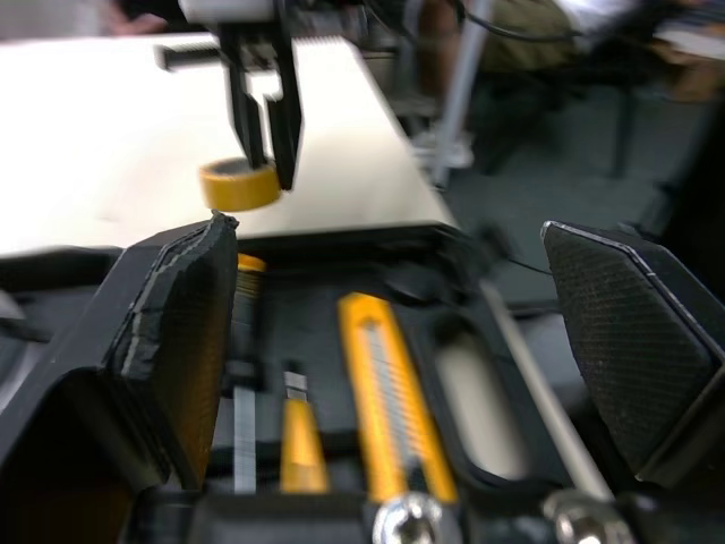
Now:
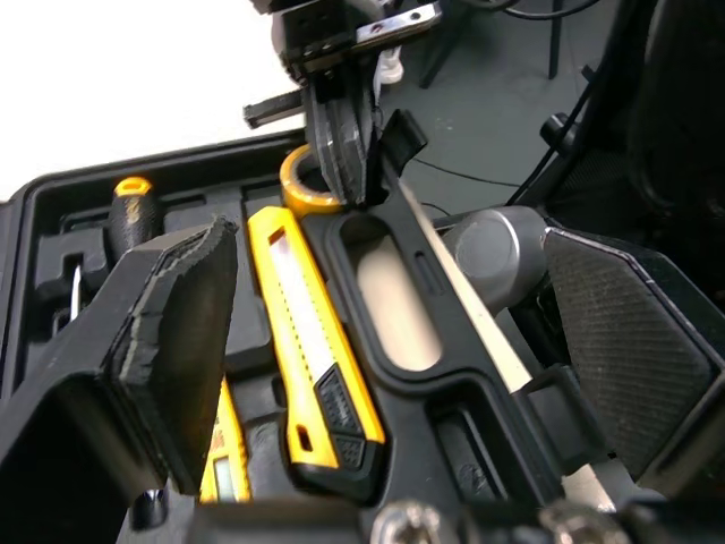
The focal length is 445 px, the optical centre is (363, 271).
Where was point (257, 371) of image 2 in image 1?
[343, 453]
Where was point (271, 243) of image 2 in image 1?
[361, 329]
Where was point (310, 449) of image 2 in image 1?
hidden
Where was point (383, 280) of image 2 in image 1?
[468, 377]
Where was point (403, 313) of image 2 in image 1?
[487, 413]
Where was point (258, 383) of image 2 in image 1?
[344, 466]
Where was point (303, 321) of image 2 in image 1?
[390, 410]
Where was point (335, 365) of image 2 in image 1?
[421, 459]
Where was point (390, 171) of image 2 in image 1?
[480, 271]
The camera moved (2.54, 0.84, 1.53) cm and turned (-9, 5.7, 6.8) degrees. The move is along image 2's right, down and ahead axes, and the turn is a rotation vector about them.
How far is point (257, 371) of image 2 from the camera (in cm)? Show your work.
In image 1: (343, 453)
Lens distortion: small
Corrected for the turn = (343, 453) rotated by (9, -5.7, -6.8) degrees = (317, 380)
Parallax in x = 317 - 257 = 60 px
Pixels from centre = 317 - 363 = -46 px
Depth = (focal length · move right - pixels from centre · move ahead) / parallax = (445 · 2.54 - (-46) · 1.53) / 60 = (1130.3 - (-70.38)) / 60 = 1200.68 / 60 = 20.0 cm
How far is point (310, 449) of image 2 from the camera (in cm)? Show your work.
In image 1: hidden, so can't triangulate
Depth ≈ 17.7 cm
